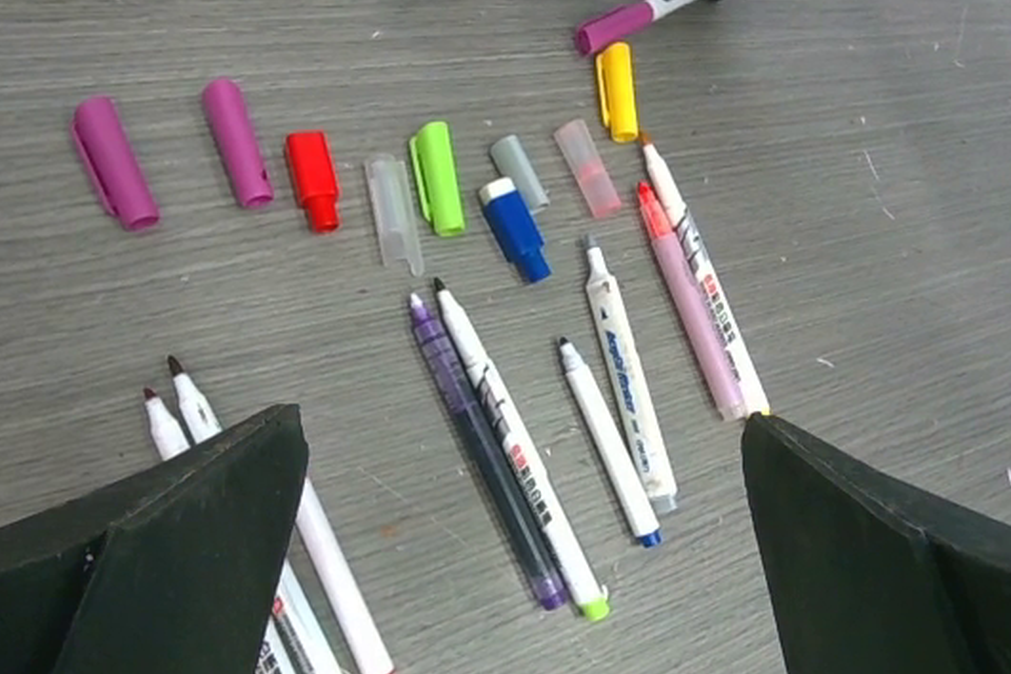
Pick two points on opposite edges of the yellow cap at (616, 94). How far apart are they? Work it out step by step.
Physical size ≈ 4.3 cm
Endpoints: (611, 45), (621, 143)
Size in the image = √((621 − 611)² + (143 − 45)²) = 99 px
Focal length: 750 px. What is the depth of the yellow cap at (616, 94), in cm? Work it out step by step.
Distance from the camera = focal length × physical size / size in the image = 750 × 4.3 / 99 = 32.6 cm
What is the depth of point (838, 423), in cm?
33.3
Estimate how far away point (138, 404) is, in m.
0.228
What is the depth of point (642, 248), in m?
0.312
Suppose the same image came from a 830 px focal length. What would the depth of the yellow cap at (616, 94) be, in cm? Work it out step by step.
Distance from the camera = focal length × physical size / size in the image = 830 × 4.3 / 99 = 36.1 cm
